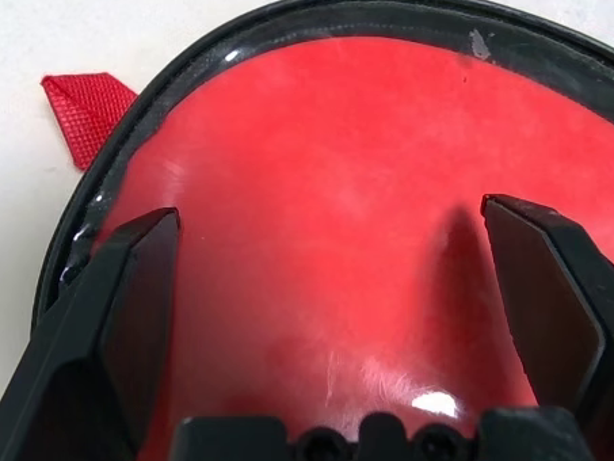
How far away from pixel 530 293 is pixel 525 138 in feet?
0.19

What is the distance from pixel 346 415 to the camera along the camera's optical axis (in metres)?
0.12

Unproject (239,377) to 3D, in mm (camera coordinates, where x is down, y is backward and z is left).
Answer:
(32, -117, 15)

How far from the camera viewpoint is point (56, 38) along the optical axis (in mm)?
155

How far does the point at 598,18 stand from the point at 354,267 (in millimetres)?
143

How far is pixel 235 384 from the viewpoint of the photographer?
4.57 inches

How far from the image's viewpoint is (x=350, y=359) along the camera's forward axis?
0.12m

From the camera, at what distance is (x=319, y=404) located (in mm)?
115

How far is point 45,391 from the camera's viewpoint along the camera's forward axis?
0.232 feet

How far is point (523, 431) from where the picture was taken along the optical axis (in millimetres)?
64

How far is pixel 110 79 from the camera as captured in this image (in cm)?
15.4

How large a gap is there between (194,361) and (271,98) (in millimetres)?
68

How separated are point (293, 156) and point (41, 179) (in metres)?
0.07

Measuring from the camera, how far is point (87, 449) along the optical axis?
80 mm

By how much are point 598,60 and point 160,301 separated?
13.7 centimetres

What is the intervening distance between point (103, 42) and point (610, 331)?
150mm

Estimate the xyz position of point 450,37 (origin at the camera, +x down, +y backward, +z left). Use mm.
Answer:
(-55, -150, -41)

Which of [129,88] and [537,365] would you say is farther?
[129,88]

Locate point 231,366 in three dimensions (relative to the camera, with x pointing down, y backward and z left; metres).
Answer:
(0.029, -0.117, 0.016)
